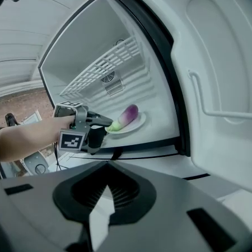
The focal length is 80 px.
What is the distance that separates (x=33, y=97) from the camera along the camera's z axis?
159.8 centimetres

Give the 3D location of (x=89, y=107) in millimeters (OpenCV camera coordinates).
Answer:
(-206, -107, 441)

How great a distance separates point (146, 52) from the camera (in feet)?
0.524

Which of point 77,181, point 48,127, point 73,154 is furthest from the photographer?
point 73,154

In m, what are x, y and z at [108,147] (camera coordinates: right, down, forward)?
(-0.057, 0.070, 0.270)

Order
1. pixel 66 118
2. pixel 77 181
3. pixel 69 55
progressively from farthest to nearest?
pixel 69 55 → pixel 66 118 → pixel 77 181

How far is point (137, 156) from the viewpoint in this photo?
256 millimetres

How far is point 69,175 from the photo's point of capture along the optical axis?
60 millimetres

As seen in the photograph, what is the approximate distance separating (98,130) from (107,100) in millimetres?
230

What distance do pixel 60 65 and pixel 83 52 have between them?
12.1 centimetres

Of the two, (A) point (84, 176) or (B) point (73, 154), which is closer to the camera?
(A) point (84, 176)

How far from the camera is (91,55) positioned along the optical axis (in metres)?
0.304

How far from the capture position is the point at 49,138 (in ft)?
0.466

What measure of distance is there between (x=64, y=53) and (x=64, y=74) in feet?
0.372

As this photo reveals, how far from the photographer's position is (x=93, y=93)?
423mm

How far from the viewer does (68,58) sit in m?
0.248

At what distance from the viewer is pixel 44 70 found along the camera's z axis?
21.6 cm

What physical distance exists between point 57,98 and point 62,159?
367 mm

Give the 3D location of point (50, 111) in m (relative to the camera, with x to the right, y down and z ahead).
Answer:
(-2.500, -0.464, 2.097)

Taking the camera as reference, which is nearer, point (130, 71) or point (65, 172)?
point (65, 172)

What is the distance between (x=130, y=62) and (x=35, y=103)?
311.4cm

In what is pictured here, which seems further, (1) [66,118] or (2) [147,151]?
(2) [147,151]

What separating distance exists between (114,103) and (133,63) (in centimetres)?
20.6
